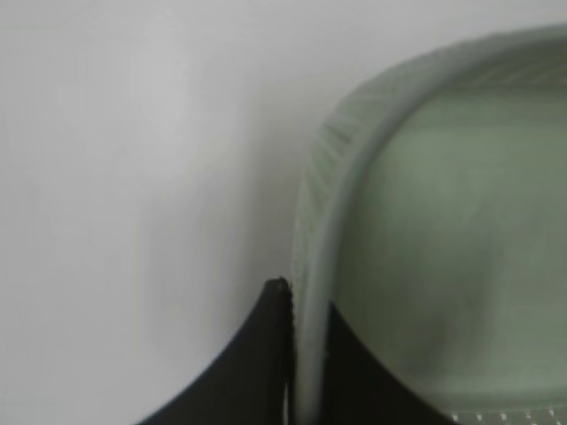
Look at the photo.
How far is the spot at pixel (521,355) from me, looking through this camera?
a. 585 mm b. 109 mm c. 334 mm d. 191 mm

d

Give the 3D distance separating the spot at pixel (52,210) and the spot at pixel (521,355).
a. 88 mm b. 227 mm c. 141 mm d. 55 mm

b

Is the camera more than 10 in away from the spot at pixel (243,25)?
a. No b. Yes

a

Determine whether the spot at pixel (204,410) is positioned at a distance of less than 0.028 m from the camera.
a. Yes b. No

b

